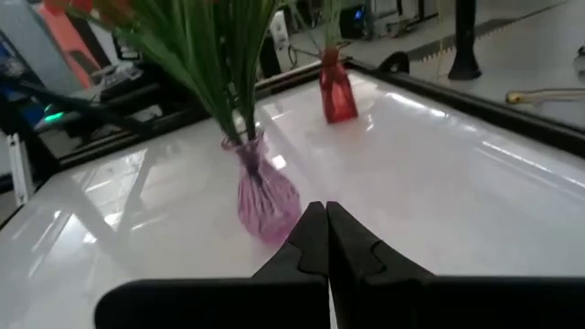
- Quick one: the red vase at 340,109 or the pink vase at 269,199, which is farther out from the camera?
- The red vase.
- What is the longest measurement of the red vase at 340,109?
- Roughly 11.0 cm.
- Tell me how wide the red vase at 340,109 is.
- Roughly 4.7 cm.
